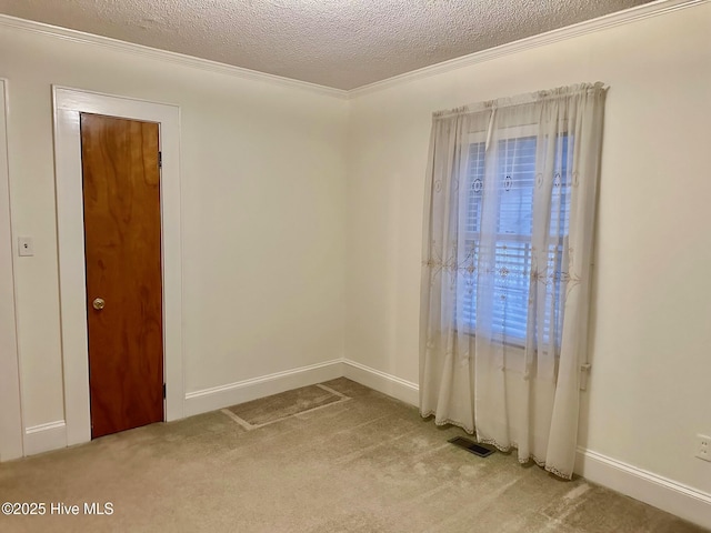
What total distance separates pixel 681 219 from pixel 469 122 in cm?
139

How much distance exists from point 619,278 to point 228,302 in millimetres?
2690

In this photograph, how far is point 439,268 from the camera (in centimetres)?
337

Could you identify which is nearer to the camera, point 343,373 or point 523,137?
point 523,137

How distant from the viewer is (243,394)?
379 cm

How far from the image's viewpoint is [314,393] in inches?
158

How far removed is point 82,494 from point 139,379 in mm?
904

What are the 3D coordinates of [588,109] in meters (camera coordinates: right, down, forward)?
(1.28, -0.86, 2.58)

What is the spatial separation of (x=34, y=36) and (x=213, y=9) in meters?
1.16

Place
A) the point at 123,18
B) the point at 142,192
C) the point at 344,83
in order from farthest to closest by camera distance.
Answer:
the point at 344,83 → the point at 142,192 → the point at 123,18

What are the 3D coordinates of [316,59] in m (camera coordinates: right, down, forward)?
(-0.28, -1.46, 3.31)

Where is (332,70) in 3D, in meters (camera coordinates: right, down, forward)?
(-0.17, -1.48, 3.56)

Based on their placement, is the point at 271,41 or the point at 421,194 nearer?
the point at 271,41

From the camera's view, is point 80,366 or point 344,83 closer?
point 80,366

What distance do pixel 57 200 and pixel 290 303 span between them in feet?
6.15

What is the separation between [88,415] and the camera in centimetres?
308

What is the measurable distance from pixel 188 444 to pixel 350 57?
2.83 meters

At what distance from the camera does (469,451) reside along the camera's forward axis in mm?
3037

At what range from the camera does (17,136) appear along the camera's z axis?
2754mm

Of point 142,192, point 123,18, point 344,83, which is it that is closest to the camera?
point 123,18

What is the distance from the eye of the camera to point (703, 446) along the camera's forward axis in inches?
91.0

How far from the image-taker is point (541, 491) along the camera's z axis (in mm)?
2594

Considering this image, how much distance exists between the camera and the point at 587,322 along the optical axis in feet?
8.75
